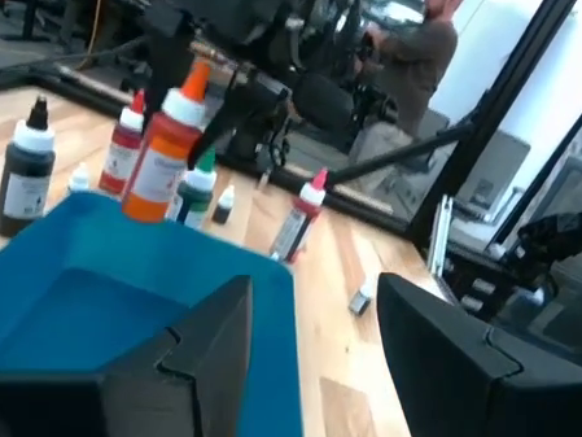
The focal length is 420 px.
- Scanning the photo from top to bottom, do you reach the orange-topped bottle seen at <171, 134> before the red bottle seen at <307, 204>?
- yes
- If an editor dragged the two together until they overlapped, respecting occlusion by depth, which of the orange-topped bottle seen at <171, 134> or the red bottle seen at <307, 204> would stay fully visible?
- the orange-topped bottle
- If a flashlight at the red bottle seen at <307, 204> were aimed straight at the orange-topped bottle seen at <171, 134>, which way across the photo would its beam point, left or right?
- left
- Pushing a blind up over this picture from the bottom, which disappears first: the orange-topped bottle seen at <171, 134> or the red bottle seen at <307, 204>?
- the red bottle
- Would the orange-topped bottle seen at <171, 134> need a longer hook than the red bottle seen at <307, 204> to pull it in to the camera?
- no
